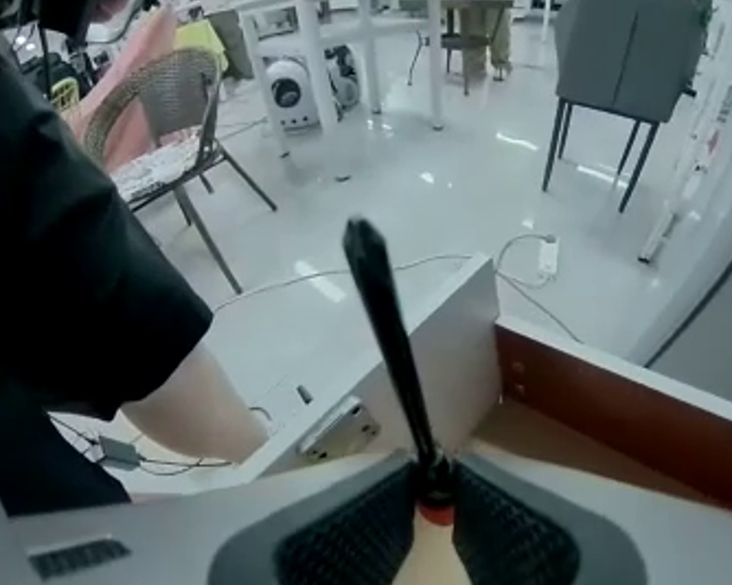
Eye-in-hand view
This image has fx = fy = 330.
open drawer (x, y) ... (724, 430)
